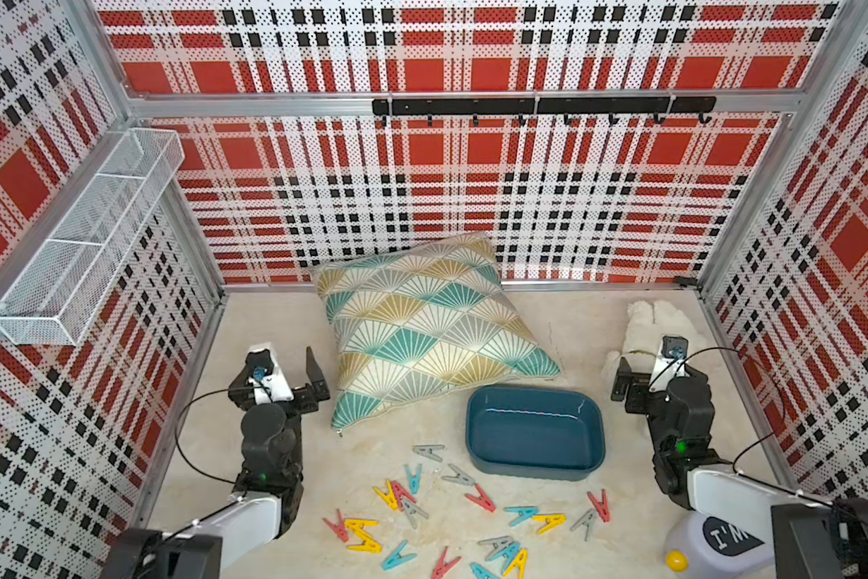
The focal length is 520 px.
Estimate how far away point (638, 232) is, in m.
1.192
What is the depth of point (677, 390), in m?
0.703
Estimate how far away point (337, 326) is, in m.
0.990
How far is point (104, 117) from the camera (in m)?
0.886
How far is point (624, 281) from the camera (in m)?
1.275
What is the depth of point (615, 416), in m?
0.877
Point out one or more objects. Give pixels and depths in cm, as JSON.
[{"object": "white wire mesh shelf", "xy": [88, 248], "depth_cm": 76.6}, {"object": "teal yellow patterned pillow", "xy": [419, 322], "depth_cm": 95.9}]
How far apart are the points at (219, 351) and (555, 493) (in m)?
0.761
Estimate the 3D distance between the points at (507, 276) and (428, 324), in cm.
40.1
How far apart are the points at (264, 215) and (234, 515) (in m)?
0.754
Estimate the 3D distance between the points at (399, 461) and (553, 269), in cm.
62.8
